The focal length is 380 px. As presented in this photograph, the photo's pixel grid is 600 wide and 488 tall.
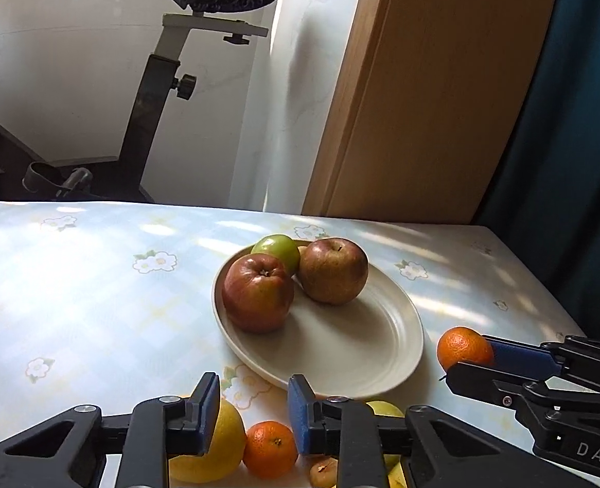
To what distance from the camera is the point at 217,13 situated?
67.1cm

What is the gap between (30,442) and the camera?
0.064m

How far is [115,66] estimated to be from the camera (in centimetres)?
84.9

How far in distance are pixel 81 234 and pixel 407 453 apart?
1.308 feet

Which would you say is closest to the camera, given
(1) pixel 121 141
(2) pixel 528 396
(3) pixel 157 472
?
(3) pixel 157 472

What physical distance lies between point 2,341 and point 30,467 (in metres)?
0.265

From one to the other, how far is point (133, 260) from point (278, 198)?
44.7 cm

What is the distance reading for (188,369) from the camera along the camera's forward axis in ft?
0.899

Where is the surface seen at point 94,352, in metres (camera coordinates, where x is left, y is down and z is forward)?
(0.159, 0.082, 0.260)

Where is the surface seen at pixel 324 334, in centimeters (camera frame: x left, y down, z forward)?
(-2.3, 8.0, 33.8)

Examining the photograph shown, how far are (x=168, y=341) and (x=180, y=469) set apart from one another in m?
0.128

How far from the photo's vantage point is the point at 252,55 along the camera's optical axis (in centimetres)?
96.2

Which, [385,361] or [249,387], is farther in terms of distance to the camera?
[385,361]

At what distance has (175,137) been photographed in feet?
3.365

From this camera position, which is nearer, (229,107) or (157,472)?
(157,472)

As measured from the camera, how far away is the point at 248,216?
0.487 meters

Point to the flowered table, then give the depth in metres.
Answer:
(53, 303), 0.286 metres

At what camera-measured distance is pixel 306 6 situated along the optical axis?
0.641m
